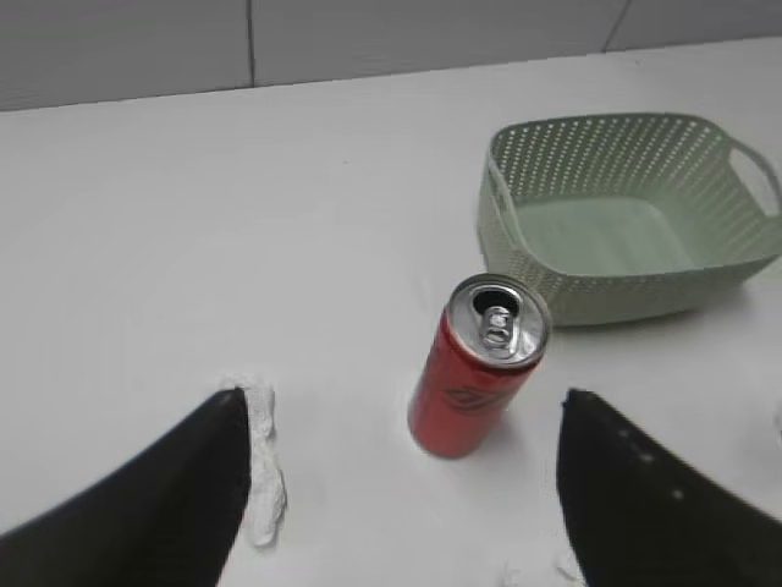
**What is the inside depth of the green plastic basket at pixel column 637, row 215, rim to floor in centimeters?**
8.9

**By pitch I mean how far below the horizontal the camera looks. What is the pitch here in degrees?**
56

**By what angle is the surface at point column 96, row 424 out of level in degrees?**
0

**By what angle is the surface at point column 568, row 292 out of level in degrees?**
84

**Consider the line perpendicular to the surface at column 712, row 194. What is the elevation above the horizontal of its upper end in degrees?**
9

